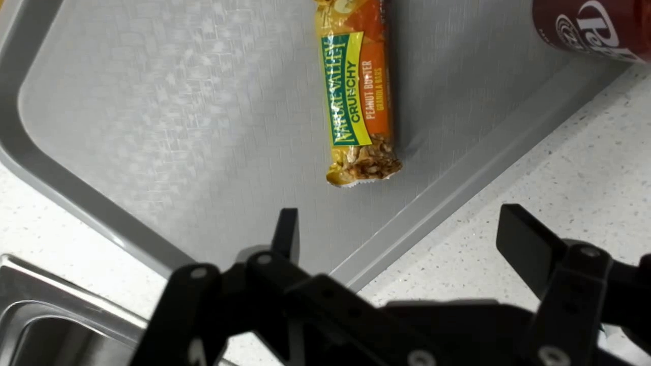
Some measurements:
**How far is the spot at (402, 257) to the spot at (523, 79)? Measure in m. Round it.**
0.16 m

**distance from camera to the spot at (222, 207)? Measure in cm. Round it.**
29 cm

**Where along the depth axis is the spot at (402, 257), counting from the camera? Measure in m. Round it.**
0.30 m

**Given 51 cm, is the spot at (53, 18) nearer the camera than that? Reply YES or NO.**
YES

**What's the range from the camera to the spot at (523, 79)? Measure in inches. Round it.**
9 in

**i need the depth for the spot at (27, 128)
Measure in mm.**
278 mm

